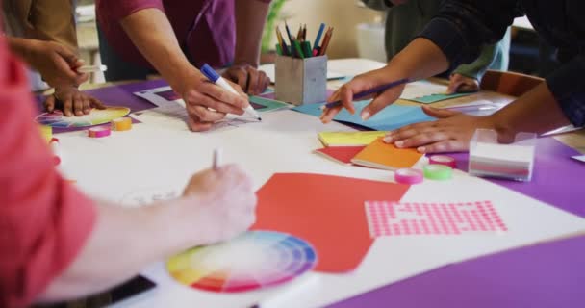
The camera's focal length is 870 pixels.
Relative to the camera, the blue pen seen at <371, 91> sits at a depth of 1.59m.
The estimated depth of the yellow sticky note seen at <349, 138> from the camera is 1.48m.
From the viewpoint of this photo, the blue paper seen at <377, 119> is 1.62m away.
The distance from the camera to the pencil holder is 1.72m.
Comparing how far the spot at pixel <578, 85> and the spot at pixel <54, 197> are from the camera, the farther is the spot at pixel <578, 85>.
